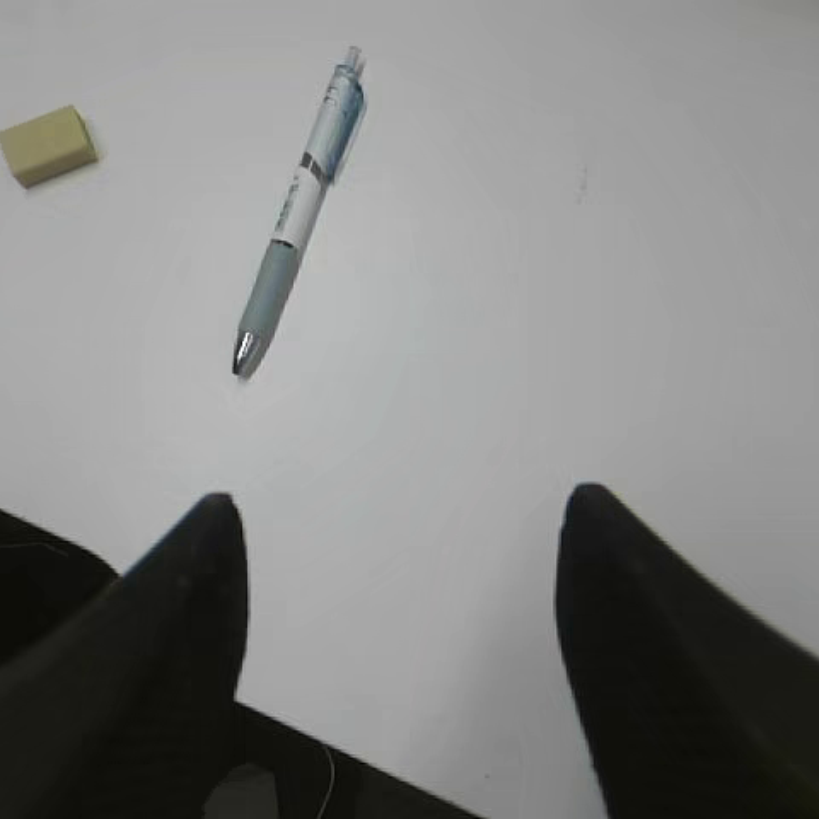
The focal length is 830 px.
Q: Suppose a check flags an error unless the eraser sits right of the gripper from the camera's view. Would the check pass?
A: no
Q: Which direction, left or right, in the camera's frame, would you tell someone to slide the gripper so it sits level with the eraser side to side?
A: left
